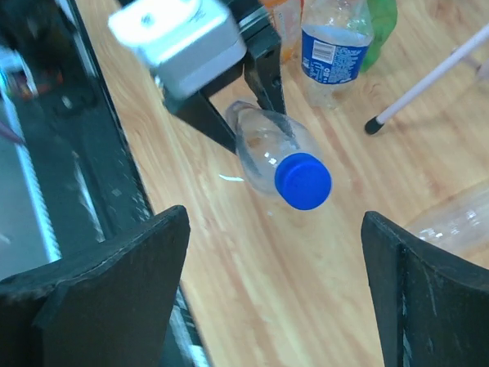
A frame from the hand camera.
I'd like to know the width of the blue cap located at [302, 173]. (in mm) Digits only.
33
What distance is the green bottle from the camera at (mm)? Digits only.
433
How far are the blue cap located at [302, 173] and the green bottle located at [388, 11] from each other (mm)? Digits only.
334
